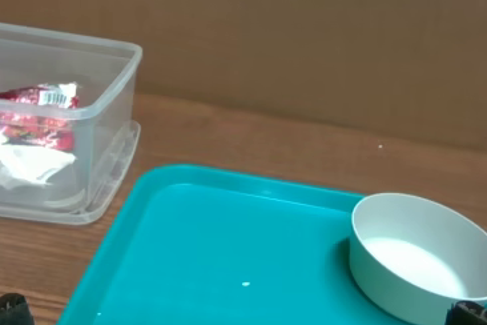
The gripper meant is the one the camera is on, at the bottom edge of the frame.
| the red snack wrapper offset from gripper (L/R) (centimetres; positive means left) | +16 |
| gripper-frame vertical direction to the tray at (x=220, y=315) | down |
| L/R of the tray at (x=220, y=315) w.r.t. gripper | left |
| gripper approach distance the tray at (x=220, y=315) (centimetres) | 15 |
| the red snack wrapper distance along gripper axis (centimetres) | 23 |
